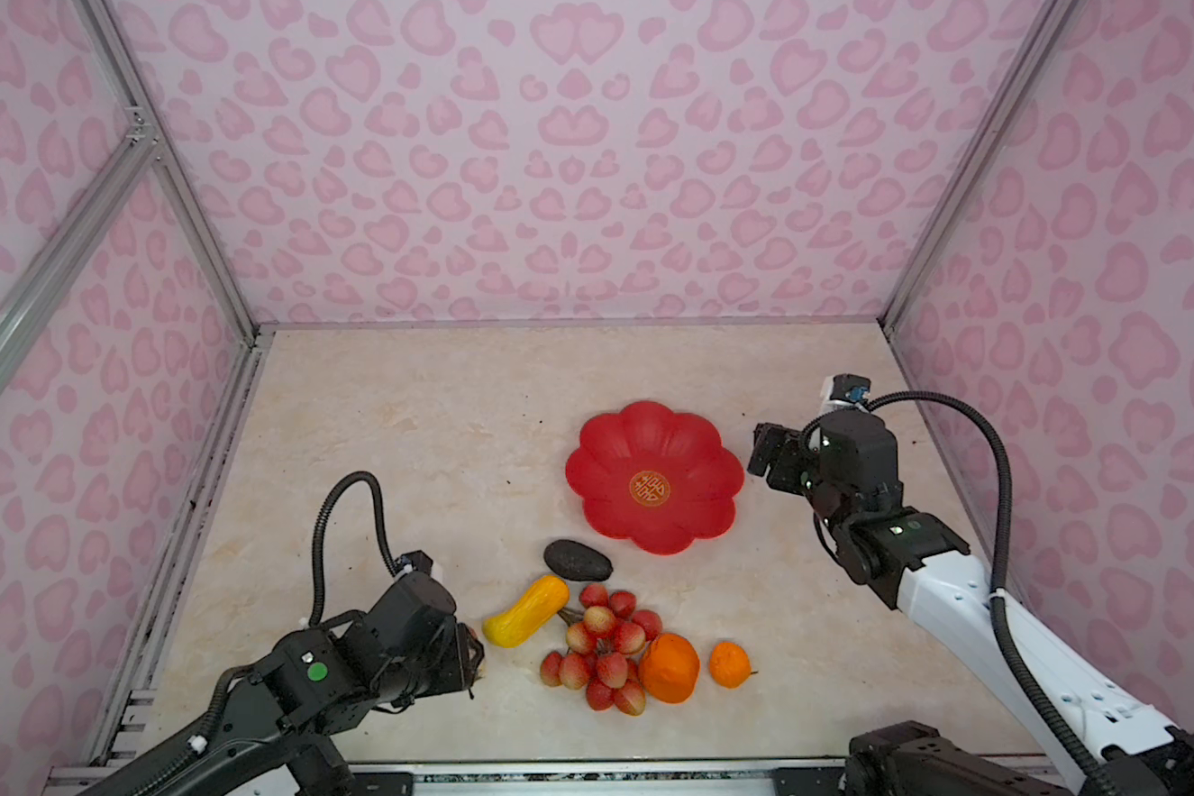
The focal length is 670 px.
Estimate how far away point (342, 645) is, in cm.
59.8
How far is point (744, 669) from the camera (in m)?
0.811
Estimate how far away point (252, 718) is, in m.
0.513
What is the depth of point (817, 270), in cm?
119.1
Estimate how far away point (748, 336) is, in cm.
121.9
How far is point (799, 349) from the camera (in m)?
1.208
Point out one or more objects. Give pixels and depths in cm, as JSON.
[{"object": "yellow squash", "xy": [506, 628], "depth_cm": 84.1}, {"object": "orange persimmon", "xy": [669, 665], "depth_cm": 79.2}, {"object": "small orange tangerine", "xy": [729, 663], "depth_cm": 81.1}, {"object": "red lychee bunch", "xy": [609, 638], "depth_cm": 79.6}, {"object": "red flower-shaped fruit bowl", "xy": [659, 480], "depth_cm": 102.3}]
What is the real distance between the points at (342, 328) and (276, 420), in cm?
22.3
